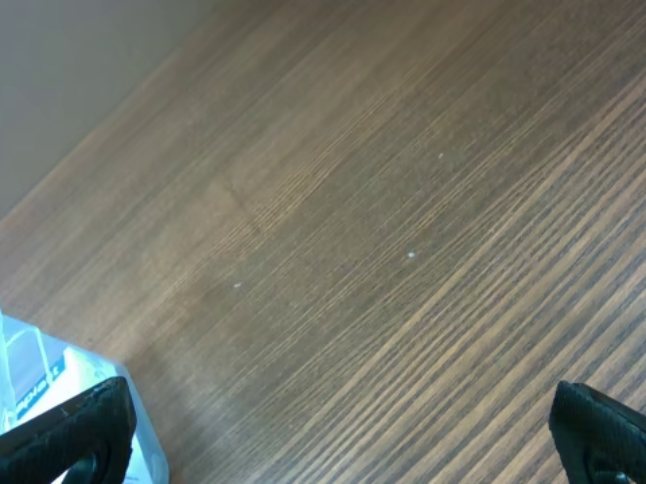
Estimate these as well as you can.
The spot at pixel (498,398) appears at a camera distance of 17.8 centimetres.
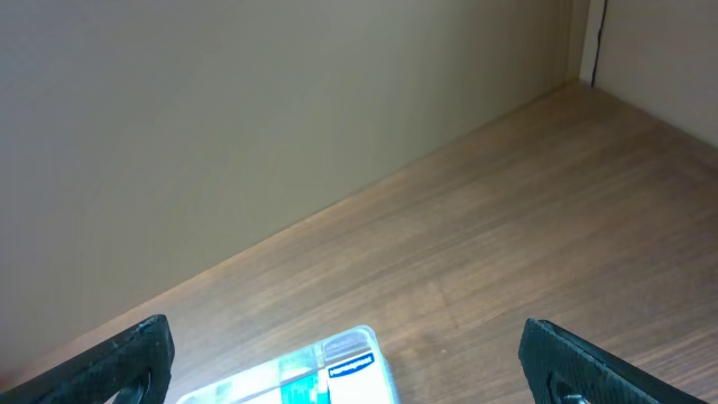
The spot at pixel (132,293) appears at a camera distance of 82.3 centimetres.
